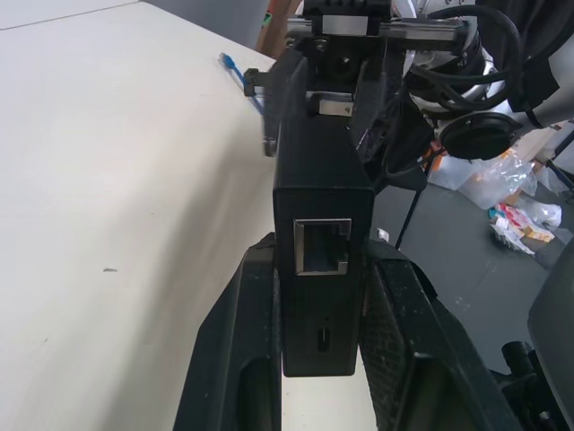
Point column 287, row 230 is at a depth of 0.077 meters.
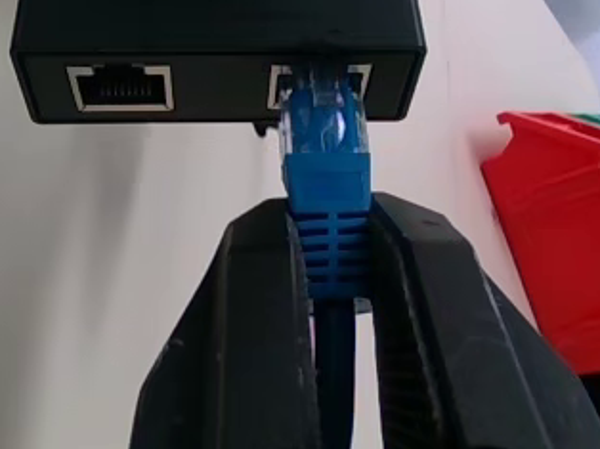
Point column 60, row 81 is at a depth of 0.115 meters.
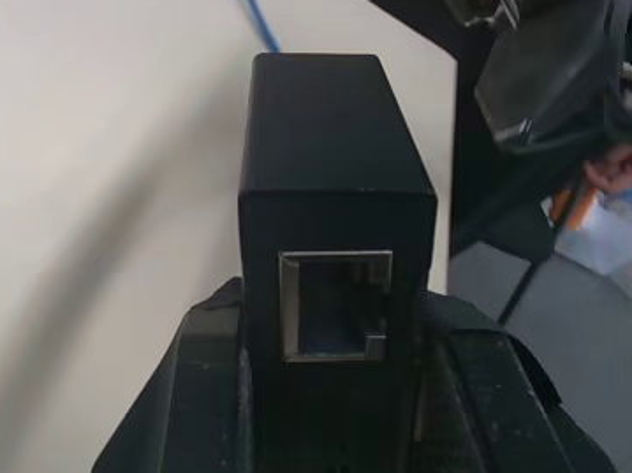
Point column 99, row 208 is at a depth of 0.242 meters.
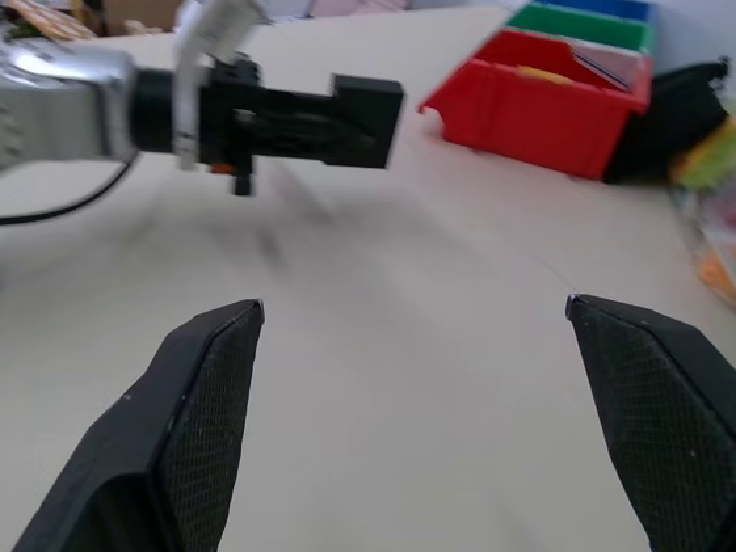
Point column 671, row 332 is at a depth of 0.077 meters.
